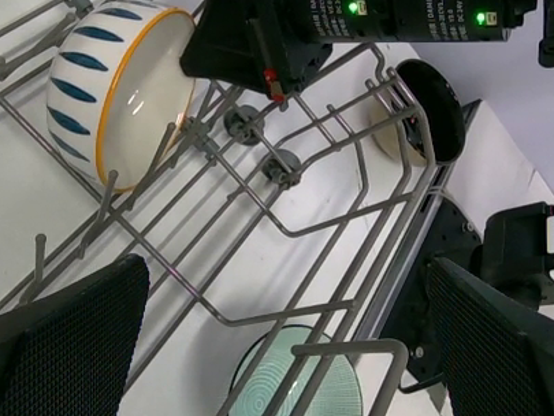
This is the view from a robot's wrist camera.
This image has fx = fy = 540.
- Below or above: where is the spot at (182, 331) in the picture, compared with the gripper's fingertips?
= below
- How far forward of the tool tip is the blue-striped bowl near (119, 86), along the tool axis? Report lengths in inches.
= 5.6
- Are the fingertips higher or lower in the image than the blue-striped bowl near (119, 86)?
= lower
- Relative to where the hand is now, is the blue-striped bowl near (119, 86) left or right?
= left
